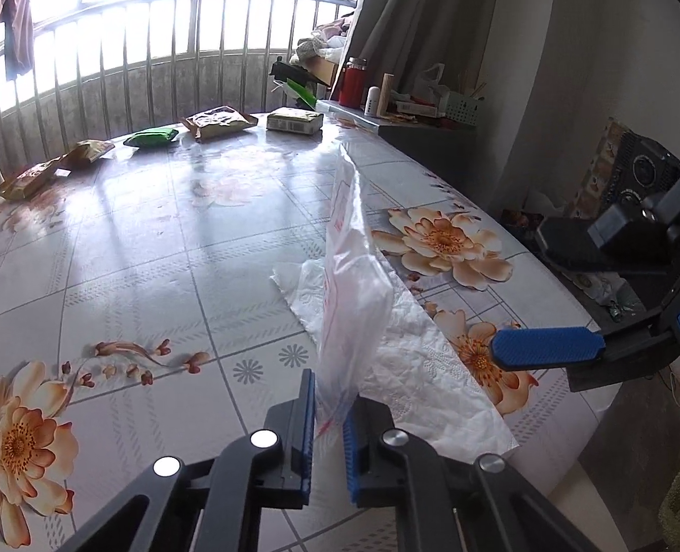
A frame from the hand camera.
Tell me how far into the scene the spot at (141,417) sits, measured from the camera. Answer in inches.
4.4 inches

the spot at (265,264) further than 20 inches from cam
no

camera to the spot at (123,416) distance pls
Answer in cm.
11.0 centimetres

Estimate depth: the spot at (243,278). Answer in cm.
19.0 centimetres

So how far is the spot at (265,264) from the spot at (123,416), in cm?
13.0 centimetres

